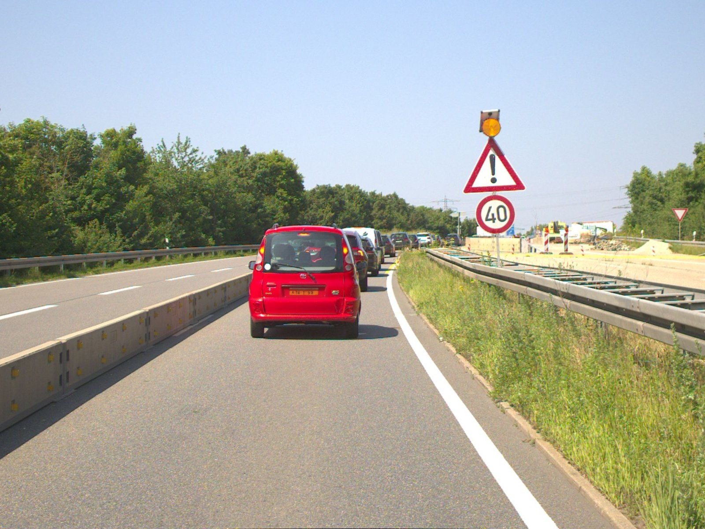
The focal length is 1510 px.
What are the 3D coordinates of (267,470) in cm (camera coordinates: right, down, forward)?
(-55, 133, 979)

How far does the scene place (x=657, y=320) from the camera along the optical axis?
12.5 meters

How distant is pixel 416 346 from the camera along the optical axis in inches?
814

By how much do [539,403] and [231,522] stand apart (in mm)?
4908

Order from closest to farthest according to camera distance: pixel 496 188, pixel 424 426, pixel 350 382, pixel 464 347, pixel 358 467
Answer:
pixel 358 467 → pixel 424 426 → pixel 350 382 → pixel 464 347 → pixel 496 188

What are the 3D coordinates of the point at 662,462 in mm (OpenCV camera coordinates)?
(1759, 1116, 8578)

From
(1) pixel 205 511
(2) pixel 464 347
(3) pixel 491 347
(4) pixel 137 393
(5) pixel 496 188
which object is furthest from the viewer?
(5) pixel 496 188

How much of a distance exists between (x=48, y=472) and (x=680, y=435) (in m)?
4.00

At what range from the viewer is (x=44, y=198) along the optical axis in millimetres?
59446

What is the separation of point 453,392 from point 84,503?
22.1ft

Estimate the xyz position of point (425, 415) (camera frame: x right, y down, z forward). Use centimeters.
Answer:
(62, 128, 1289)

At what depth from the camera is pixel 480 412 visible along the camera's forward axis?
1321cm

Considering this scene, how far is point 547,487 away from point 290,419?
12.0 feet

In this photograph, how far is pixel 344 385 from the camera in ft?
51.4

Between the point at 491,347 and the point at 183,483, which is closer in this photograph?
the point at 183,483

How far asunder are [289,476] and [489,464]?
1401 mm

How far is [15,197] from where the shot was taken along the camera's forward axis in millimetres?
55130

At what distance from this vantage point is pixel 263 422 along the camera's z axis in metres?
12.3

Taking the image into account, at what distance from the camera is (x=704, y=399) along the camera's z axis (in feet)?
32.9

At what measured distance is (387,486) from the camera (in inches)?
366

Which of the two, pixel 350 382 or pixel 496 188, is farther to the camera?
pixel 496 188

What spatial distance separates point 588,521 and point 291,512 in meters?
1.64

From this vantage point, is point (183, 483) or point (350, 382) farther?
point (350, 382)
